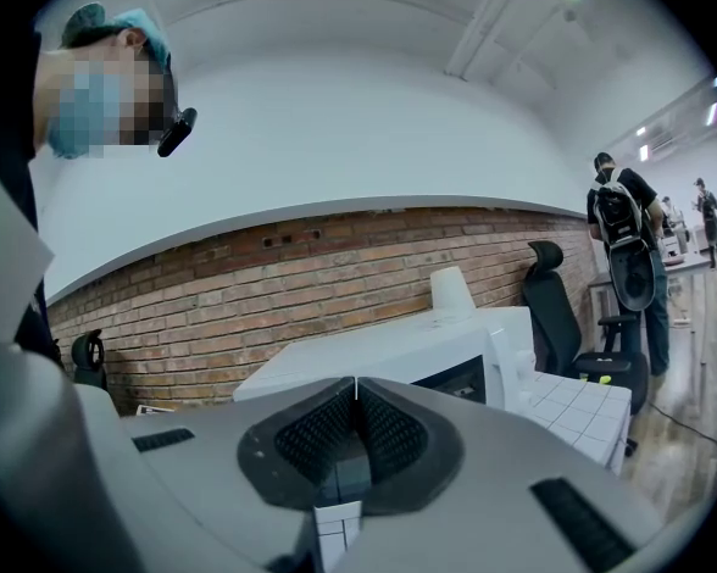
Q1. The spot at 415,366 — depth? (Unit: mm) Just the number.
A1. 200

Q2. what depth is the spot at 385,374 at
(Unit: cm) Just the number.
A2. 19.4

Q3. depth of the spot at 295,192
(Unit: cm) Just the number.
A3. 56.5

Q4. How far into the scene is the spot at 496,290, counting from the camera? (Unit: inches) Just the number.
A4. 32.4

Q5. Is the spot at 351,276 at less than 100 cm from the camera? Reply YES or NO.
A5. YES

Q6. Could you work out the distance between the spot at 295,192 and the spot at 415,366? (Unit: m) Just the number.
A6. 0.617

